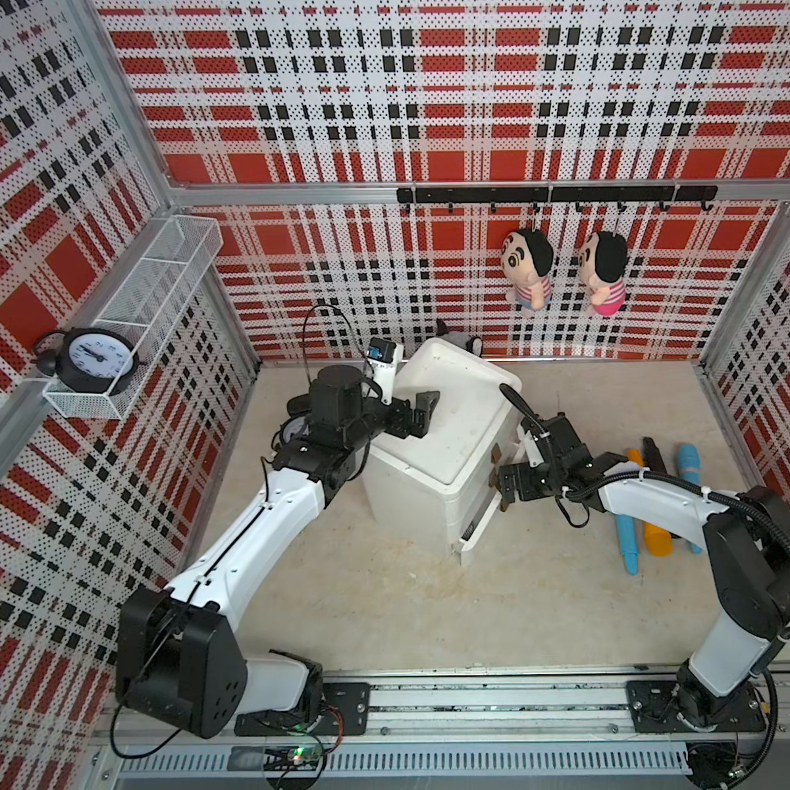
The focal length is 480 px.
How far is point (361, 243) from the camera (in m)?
1.027
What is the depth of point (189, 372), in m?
1.011
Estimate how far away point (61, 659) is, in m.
0.674
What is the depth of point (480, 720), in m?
0.739
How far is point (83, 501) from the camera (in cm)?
72.5
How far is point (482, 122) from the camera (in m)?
0.836
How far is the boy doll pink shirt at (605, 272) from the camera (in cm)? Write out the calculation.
Endpoints: (605, 230), (605, 315)
Actual span: about 16.9 cm
Span in the image = 315 - 230 = 85 px
Depth = focal length * actual span / span in the image = 480 * 16.9 / 85 = 95.4 cm
